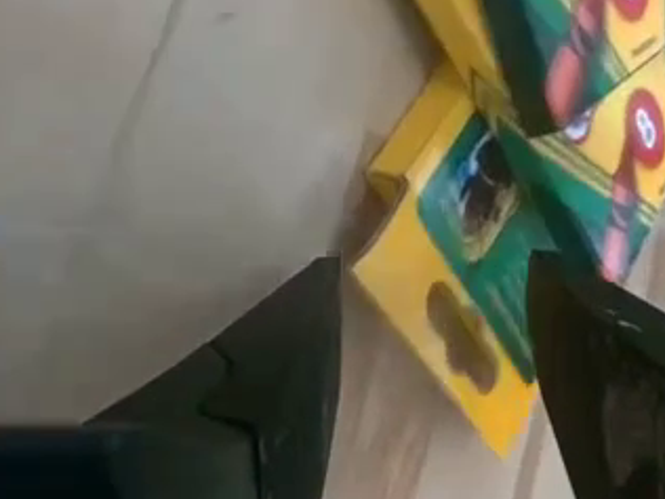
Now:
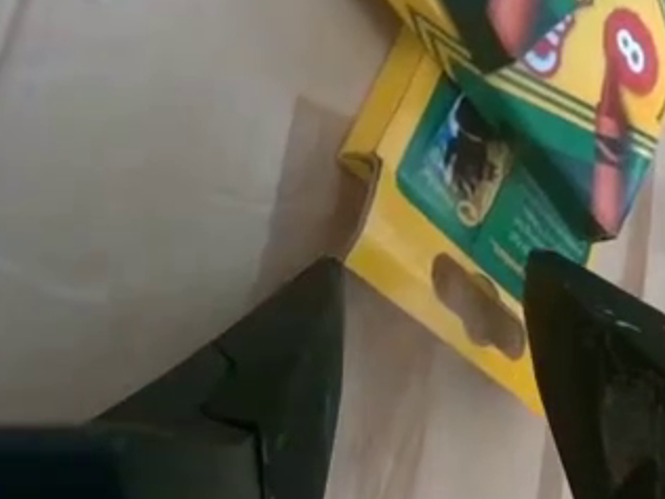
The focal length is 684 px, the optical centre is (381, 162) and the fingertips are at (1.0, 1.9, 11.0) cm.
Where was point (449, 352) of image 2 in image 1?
[431, 377]
